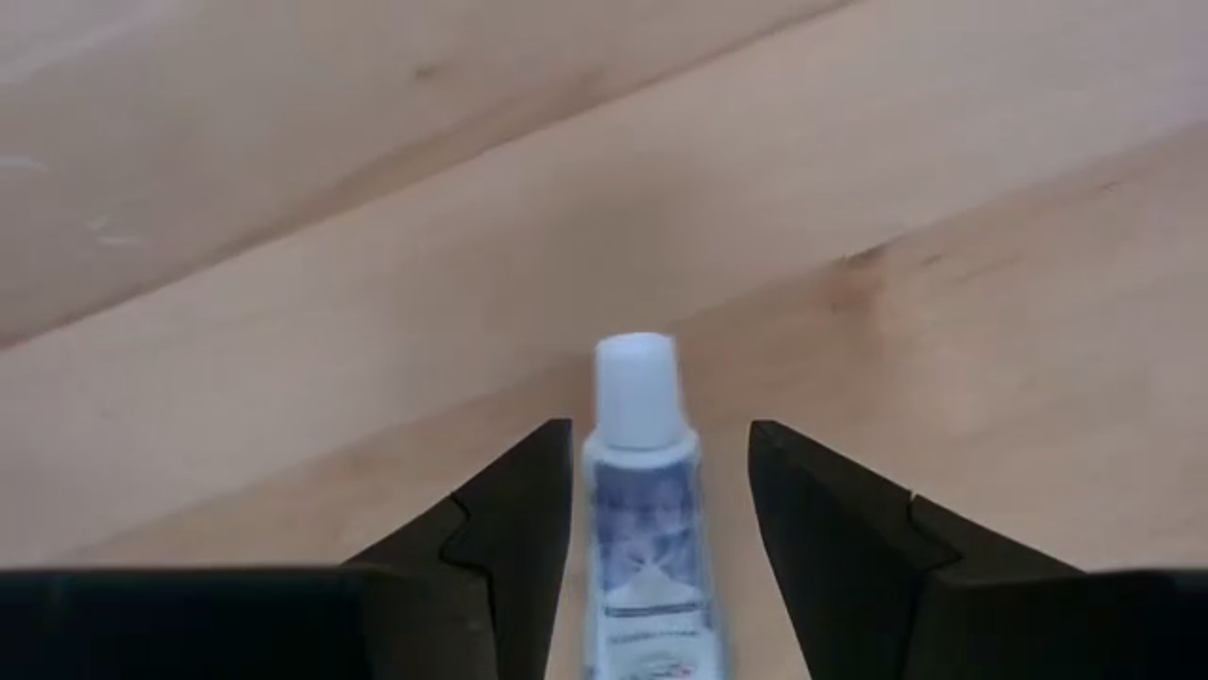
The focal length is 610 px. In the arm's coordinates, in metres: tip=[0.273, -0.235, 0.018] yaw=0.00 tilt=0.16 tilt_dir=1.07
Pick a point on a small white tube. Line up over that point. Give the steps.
Small white tube: pixel (640, 499)
Going straight down, the gripper lands at: (650, 417)
Offset right in the picture ≈ -0.003 m
Offset up in the picture ≈ -0.017 m
Picture right, in the arm's axes = (cos(yaw), sin(yaw)) = (cos(0.00), sin(0.00)) = (1.000, 0.000)
Picture up, in the arm's axes = (-sin(yaw), cos(yaw)) = (0.000, 1.000)
Move = offset right * picture right + offset up * picture up = -0.003 * (1.000, 0.000) + (-0.017) * (0.000, 1.000) = (-0.003, -0.017) m
Goal = tip + move = (0.273, -0.235) + (-0.003, -0.017) = (0.270, -0.252) m
Distance to move = sqrt((-0.003)^2 + (-0.017)^2) = 0.017 m
Lined up before the move (within 0.02 m)? 0.017 < 0.02, so yes
